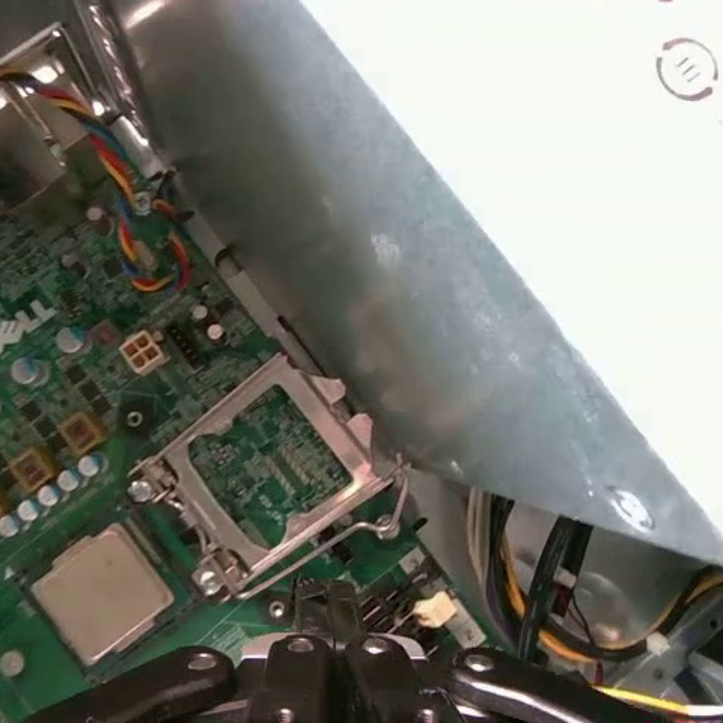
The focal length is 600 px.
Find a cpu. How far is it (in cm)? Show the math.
Pixel: (103, 592)
Endpoints: (56, 626), (150, 560)
Apparent size = √((150 − 56)² + (626 − 560)²) = 115 px
Physical size ≈ 3.4 cm
Distance = focal length × physical size / apparent size = 600 × 3.4 / 115 = 17.7 cm
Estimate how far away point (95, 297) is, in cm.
19.5
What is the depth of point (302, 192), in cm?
9.6
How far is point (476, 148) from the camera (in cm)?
5.6
